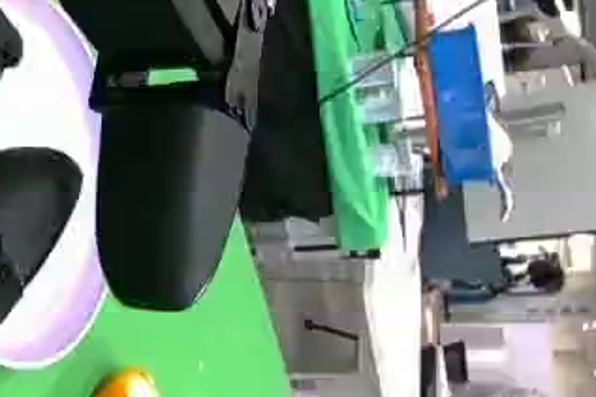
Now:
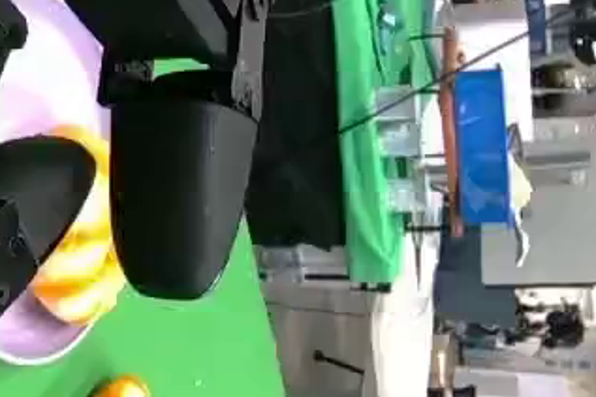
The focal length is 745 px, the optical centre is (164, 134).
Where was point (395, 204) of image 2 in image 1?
[379, 170]
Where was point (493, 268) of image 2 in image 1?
[478, 225]
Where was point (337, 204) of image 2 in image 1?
[322, 175]
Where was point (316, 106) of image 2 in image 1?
[294, 78]
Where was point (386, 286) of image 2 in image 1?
[375, 252]
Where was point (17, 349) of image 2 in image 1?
[18, 353]
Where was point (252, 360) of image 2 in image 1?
[251, 338]
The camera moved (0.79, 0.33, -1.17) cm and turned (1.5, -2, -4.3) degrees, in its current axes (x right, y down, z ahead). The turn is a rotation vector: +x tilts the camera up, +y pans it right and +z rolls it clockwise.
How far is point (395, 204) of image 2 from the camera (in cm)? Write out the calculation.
Match in image 1: (379, 170)
Lens distortion: small
Corrected for the turn = (379, 170) rotated by (-1.5, 2, 4.3) degrees = (404, 207)
Shift in x = 404 - 395 = 9 px, too small to triangulate
Depth by eye ~ 106.7 cm
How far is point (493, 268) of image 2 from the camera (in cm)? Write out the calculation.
Match in image 1: (478, 225)
Lens distortion: small
Corrected for the turn = (478, 225) rotated by (-1.5, 2, 4.3) degrees = (502, 271)
Shift in x = 502 - 493 = 9 px, too small to triangulate
Depth by eye ~ 121.6 cm
